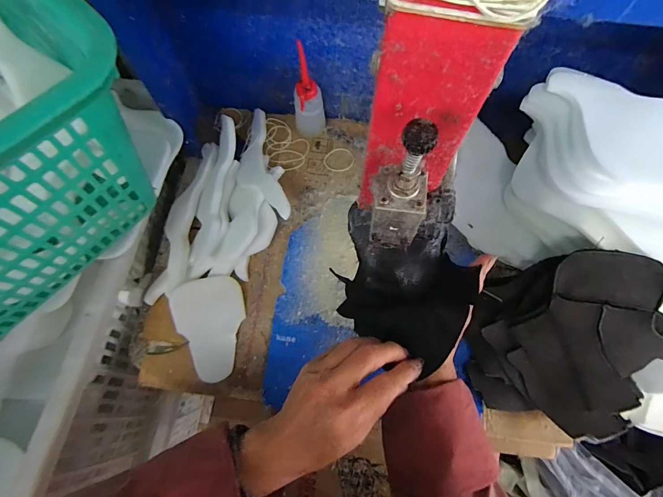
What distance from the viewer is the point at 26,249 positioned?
1.003 ft

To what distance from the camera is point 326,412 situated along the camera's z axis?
291mm

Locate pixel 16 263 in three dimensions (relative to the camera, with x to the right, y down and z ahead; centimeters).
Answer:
(-27.5, 1.3, 30.8)

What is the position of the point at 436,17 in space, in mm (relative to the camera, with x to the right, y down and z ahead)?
(44, -97, 148)

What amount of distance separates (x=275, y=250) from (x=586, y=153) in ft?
1.385

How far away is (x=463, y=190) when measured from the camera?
0.517 metres

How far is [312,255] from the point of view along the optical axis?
0.555 m

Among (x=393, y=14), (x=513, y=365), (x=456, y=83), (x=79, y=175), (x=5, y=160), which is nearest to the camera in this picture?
(x=393, y=14)

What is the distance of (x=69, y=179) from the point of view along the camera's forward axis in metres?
0.293

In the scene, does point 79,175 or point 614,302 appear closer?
point 79,175

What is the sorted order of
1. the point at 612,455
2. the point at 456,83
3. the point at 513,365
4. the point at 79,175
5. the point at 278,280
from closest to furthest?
1. the point at 456,83
2. the point at 79,175
3. the point at 513,365
4. the point at 278,280
5. the point at 612,455

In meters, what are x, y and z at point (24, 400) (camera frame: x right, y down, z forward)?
(-0.382, 0.189, 0.440)

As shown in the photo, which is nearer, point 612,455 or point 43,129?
point 43,129

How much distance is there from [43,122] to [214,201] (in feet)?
1.072

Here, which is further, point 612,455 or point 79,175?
point 612,455

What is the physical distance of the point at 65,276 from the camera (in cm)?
38.7

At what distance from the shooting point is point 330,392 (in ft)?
0.967

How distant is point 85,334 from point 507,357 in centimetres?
53.9

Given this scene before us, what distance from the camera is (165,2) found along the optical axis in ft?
1.543

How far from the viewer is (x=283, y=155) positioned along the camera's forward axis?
0.622m

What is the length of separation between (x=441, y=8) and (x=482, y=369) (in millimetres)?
450

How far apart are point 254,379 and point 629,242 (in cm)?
48.8

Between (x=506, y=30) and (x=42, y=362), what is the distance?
599 mm
